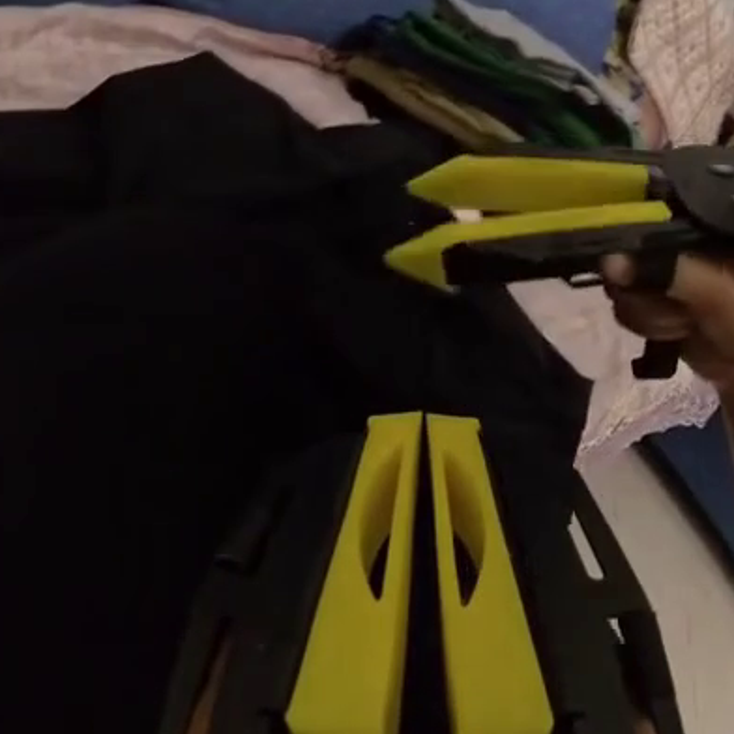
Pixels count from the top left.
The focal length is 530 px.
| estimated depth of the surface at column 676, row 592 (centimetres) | 118.9 |
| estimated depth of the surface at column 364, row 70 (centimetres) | 72.3 |
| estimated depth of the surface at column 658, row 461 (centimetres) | 148.6 |
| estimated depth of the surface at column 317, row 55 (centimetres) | 73.5 |
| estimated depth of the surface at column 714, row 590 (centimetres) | 123.7 |
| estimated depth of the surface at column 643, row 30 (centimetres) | 118.1 |
